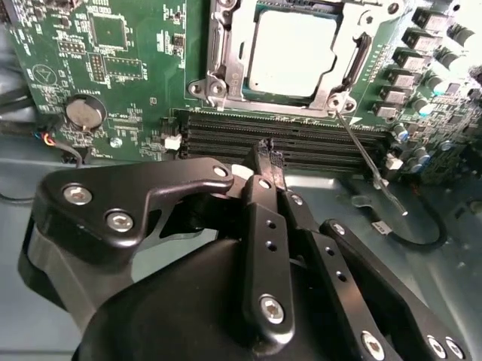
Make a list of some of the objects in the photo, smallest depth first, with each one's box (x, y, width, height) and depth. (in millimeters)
1. cylindrical capacitor: [453, 26, 29, 24]; 152 mm
2. metal CPU socket frame: [188, 0, 216, 117]; 154 mm
3. green motherboard: [4, 0, 478, 183]; 161 mm
4. cylindrical capacitor: [440, 52, 29, 23]; 161 mm
5. cylindrical capacitor: [426, 76, 24, 20]; 168 mm
6. black cable: [0, 141, 83, 64]; 177 mm
7. cylindrical capacitor: [413, 98, 22, 19]; 180 mm
8. cylindrical capacitor: [392, 123, 17, 18]; 192 mm
9. cylindrical capacitor: [440, 141, 13, 11]; 208 mm
10. cylindrical capacitor: [413, 147, 18, 18]; 209 mm
11. cylindrical capacitor: [407, 158, 16, 16]; 215 mm

